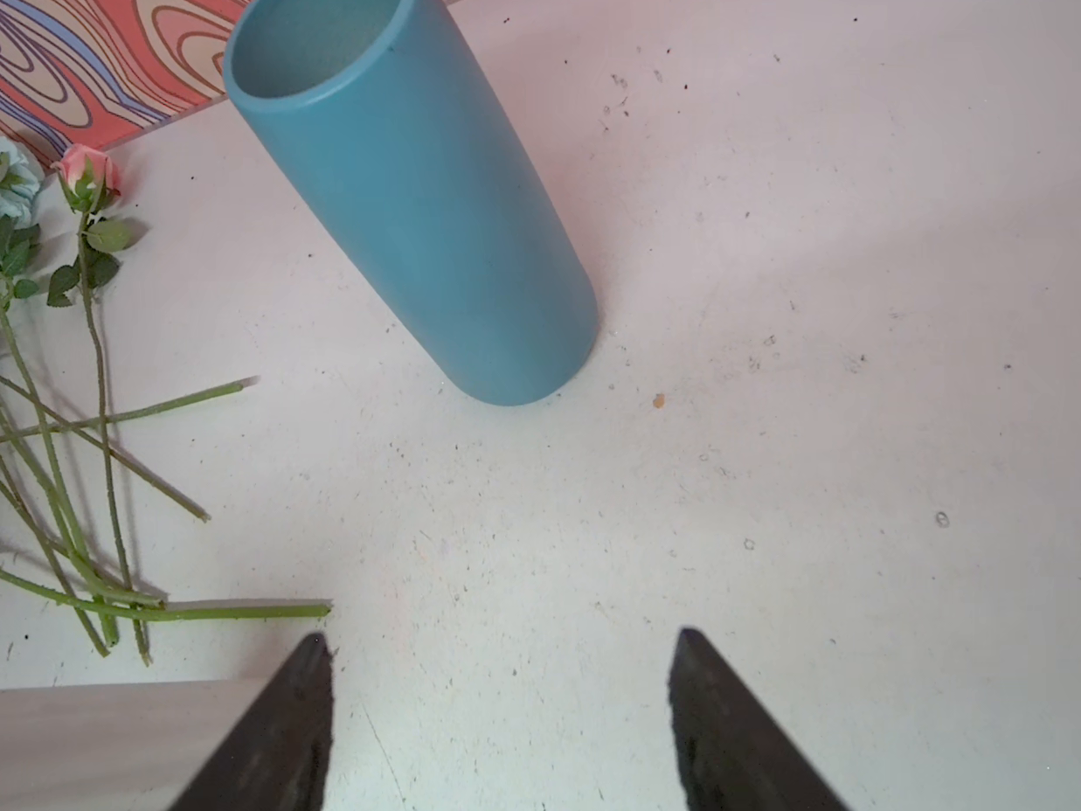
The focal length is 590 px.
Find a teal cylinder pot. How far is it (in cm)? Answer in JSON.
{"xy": [358, 87], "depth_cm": 16.8}
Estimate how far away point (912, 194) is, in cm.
31.5
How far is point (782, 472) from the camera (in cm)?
28.4
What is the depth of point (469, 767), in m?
0.280
